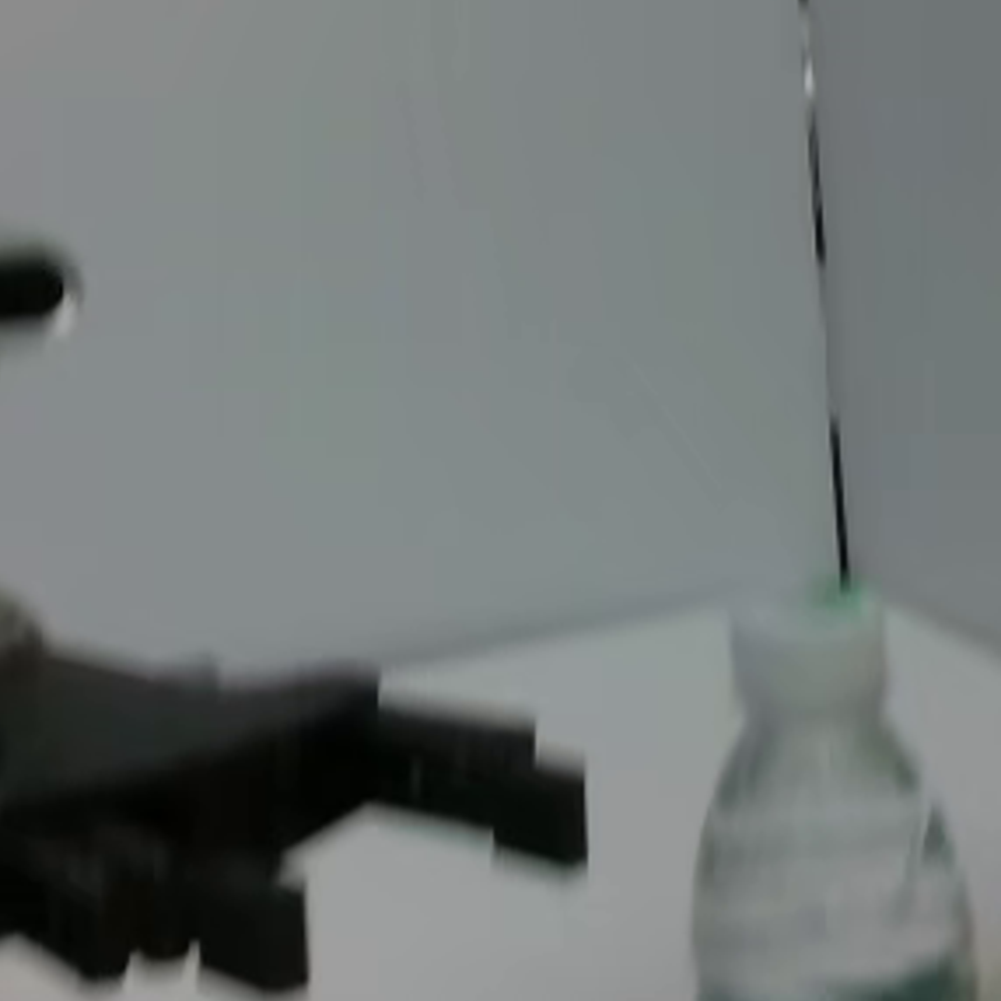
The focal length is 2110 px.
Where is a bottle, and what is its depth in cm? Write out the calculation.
Position in the image: (831, 904)
Edge pixels: (702, 852), (946, 843)
Span in the image = √((946 - 702)² + (852 - 843)²) = 244 px
Actual span ≈ 5.1 cm
Distance from the camera = focal length · actual span / span in the image = 2110 · 5.1 / 244 = 44.1 cm
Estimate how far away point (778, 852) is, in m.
0.431
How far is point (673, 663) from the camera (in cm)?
92.3
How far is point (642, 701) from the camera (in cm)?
87.7
